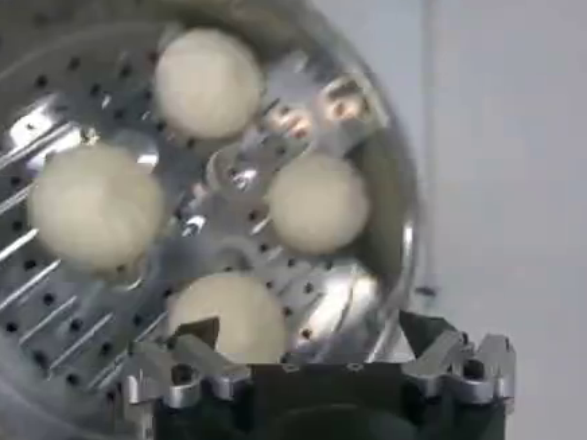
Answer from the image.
pixel of the baozi = (319,203)
camera range to the surface at (318,57) = 30.4 centimetres.
